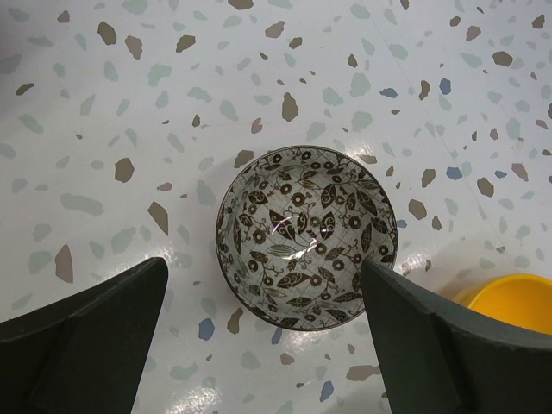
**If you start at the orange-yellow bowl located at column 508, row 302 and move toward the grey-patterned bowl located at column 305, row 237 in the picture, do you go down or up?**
Up.

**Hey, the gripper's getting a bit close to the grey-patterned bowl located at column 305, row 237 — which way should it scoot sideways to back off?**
Left.

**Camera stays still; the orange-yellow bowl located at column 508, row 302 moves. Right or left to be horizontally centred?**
Left.

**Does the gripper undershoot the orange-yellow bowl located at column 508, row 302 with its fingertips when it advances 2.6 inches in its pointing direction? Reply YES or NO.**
NO.

